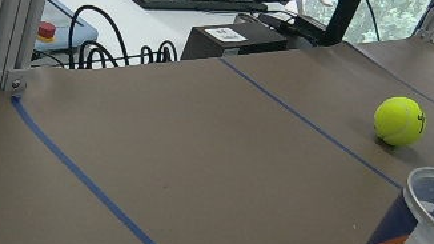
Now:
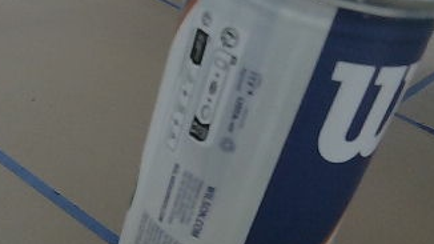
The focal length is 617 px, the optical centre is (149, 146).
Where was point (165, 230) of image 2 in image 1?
out of view
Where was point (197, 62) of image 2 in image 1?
out of view
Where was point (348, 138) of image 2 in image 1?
out of view
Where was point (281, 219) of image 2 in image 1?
out of view
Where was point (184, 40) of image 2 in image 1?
out of view
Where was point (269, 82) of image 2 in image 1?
out of view
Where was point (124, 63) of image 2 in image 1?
[233, 155]
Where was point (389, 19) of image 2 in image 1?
out of view
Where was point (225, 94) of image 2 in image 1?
out of view
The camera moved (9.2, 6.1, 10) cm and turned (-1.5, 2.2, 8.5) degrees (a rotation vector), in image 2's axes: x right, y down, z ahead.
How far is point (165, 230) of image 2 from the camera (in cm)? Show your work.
In image 1: out of view, so can't triangulate
Depth by eye ≈ 20.2 cm
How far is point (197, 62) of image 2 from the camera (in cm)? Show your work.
In image 1: out of view, so can't triangulate
Depth by eye ≈ 17.8 cm
